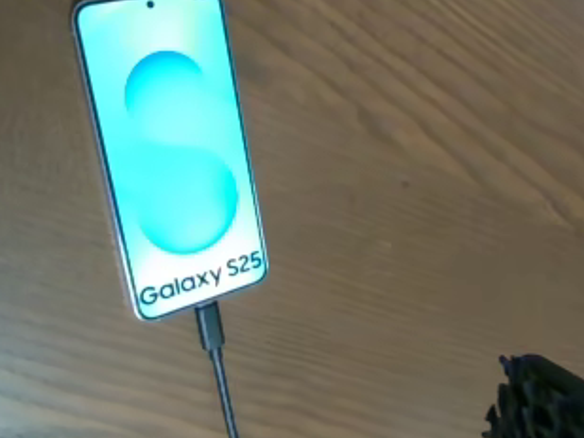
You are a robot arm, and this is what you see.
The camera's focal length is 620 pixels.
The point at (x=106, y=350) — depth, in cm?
27.9 cm
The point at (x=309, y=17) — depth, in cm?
31.0 cm
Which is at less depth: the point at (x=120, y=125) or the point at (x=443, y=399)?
the point at (x=120, y=125)
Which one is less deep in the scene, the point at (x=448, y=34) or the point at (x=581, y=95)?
the point at (x=448, y=34)
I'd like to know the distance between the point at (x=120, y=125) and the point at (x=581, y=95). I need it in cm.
32.5 cm
